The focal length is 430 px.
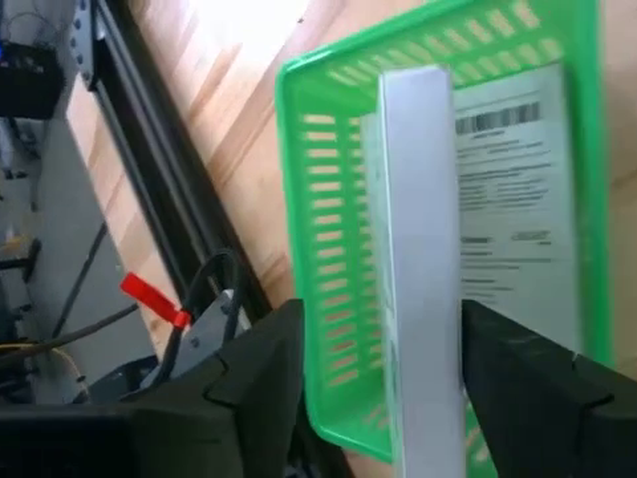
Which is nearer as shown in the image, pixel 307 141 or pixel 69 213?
pixel 307 141

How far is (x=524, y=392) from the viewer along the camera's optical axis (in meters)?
0.071

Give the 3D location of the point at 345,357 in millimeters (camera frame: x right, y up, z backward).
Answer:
(12, -53, -191)

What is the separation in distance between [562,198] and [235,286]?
0.627 ft

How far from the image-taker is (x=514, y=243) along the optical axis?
0.480ft

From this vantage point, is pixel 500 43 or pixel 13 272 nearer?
pixel 500 43

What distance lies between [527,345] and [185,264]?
0.930ft

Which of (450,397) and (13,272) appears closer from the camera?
(450,397)

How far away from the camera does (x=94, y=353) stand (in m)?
2.938

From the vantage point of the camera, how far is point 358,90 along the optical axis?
17.0 centimetres

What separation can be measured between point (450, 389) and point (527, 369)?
0.026 m

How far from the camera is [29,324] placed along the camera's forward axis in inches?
147.94

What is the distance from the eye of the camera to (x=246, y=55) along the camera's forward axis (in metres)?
0.267

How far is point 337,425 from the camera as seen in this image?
0.594ft

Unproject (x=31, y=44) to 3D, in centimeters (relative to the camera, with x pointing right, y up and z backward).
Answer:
(-177.6, 120.4, -274.7)

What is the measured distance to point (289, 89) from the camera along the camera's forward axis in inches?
6.58

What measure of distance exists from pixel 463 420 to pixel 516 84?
0.107 metres

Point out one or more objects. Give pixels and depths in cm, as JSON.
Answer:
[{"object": "green basket", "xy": [340, 239], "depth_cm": 18.8}, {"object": "white printed label", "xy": [510, 199], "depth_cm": 14.6}, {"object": "long white stick", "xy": [418, 266], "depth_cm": 9.0}]
